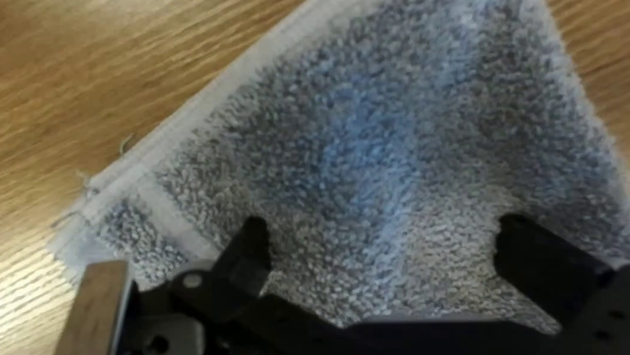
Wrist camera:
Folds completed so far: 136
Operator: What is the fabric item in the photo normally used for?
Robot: It is normally used for drying or wiping things.
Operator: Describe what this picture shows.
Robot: A grey terry towel lies on a wooden surface, with the dark fingers of a gripper at the bottom of the view.
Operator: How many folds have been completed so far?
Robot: 136 folds
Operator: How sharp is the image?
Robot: The image is somewhat soft and blurry.
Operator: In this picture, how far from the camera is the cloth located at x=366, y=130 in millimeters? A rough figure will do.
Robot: I'd estimate 139 mm.
